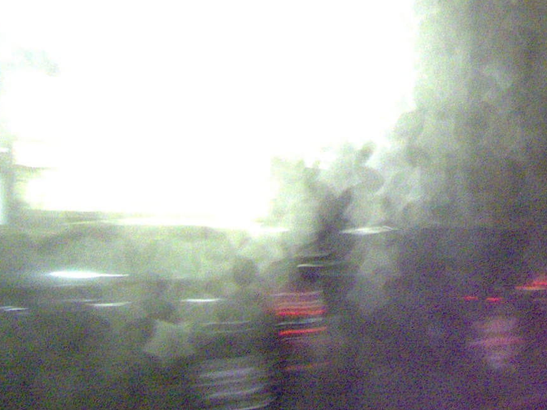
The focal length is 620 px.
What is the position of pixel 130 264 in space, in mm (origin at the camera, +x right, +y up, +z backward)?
(-1089, -448, -5040)

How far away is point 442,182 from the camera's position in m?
18.2

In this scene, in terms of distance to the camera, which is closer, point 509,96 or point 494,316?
point 494,316

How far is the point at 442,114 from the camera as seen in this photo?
18.2m

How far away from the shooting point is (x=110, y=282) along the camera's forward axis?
4.81 m

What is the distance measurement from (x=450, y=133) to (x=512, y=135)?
218 centimetres

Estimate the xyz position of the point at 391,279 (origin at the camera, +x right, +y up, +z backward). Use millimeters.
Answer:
(1248, -750, -6400)

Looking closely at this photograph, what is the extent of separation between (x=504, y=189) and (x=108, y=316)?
51.8 ft

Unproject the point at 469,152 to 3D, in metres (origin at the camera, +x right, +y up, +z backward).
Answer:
(5.69, 1.49, -17.38)

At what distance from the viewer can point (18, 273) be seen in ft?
16.9

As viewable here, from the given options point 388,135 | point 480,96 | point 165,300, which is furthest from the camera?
point 388,135

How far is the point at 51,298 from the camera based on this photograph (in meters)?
4.93

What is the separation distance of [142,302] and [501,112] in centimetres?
1588

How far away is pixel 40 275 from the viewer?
5.81 m

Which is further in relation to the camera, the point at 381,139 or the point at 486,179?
the point at 381,139

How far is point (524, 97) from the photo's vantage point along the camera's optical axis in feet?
61.3

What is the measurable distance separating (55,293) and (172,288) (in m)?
0.91

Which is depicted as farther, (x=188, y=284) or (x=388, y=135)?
(x=388, y=135)

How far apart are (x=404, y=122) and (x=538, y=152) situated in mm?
4520

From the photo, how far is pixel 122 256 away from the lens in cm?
500

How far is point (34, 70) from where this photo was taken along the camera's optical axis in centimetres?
1118

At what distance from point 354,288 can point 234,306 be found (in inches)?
90.4

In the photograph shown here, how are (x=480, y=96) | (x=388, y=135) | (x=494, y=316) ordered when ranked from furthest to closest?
(x=388, y=135) > (x=480, y=96) > (x=494, y=316)
